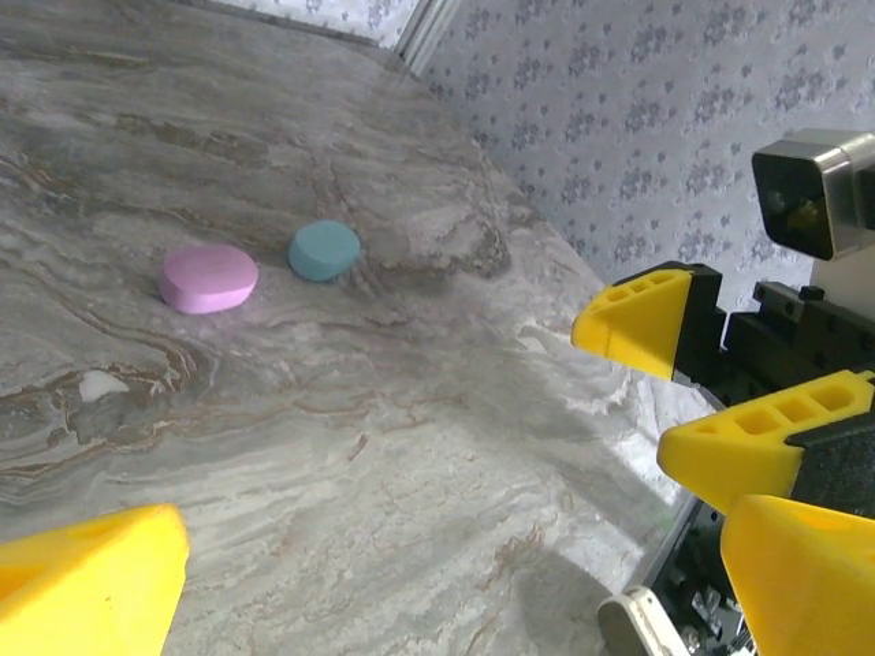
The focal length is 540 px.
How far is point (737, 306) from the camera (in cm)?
67.6
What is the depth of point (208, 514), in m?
0.27
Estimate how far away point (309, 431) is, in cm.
33.2
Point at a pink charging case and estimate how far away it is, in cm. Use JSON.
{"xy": [205, 279], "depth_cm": 32.7}
